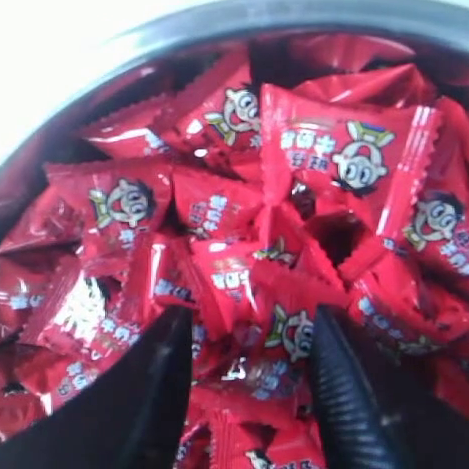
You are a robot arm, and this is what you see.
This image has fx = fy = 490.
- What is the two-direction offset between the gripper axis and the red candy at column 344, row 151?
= 20mm right / 45mm up
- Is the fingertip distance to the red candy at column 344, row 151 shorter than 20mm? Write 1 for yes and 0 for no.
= 0
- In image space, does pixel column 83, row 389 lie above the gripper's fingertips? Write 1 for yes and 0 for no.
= 0
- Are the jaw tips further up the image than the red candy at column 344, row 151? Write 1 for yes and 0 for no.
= 0
